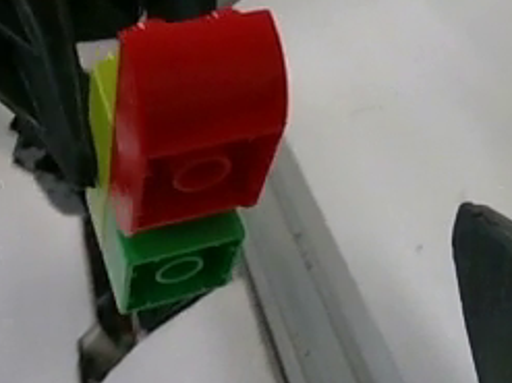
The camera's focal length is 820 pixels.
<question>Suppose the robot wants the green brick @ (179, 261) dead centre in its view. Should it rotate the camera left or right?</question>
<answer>left</answer>
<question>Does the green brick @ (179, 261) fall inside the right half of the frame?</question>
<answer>no</answer>
